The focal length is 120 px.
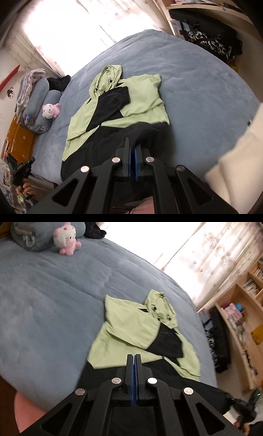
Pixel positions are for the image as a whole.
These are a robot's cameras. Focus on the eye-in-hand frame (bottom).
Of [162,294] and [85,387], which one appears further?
[162,294]

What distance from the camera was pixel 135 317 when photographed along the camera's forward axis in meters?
0.486

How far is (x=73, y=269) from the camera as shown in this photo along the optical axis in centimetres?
46.8

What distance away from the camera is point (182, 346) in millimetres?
583

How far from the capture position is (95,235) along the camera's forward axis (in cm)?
80.4

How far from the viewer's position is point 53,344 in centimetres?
24.5

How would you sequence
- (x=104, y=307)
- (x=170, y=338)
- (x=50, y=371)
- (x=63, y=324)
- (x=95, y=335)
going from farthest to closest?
(x=170, y=338)
(x=104, y=307)
(x=95, y=335)
(x=63, y=324)
(x=50, y=371)

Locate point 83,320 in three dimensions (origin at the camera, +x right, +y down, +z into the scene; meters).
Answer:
(-0.154, -0.029, 0.349)

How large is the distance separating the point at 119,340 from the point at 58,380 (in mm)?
224

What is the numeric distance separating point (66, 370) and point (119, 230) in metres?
1.438

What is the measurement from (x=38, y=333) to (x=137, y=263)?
101.7 cm

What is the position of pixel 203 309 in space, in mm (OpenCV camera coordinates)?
(1059, -278, 1460)

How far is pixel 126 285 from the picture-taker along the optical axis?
628 millimetres

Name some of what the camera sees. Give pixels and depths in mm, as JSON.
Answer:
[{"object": "pink-and-white plush cat", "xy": [66, 238], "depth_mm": 410}]

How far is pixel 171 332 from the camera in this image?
0.583m

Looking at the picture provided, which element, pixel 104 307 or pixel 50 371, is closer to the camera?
pixel 50 371

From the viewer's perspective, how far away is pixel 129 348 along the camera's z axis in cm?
37.8

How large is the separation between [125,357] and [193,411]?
0.308 meters
